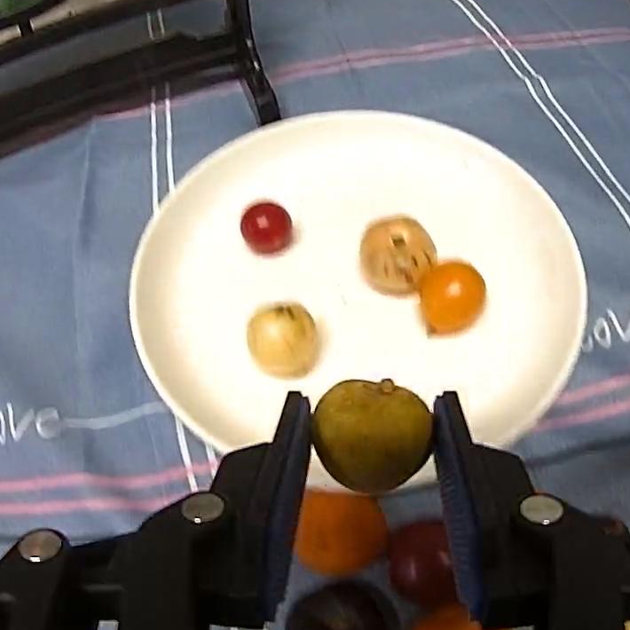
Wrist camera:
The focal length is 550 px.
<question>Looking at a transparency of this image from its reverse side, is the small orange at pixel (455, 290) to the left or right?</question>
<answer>Left</answer>
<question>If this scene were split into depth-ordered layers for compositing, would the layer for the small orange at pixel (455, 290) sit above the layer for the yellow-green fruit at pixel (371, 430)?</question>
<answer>No</answer>
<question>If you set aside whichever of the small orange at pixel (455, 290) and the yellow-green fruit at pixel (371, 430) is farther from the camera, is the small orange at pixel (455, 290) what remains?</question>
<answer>No</answer>
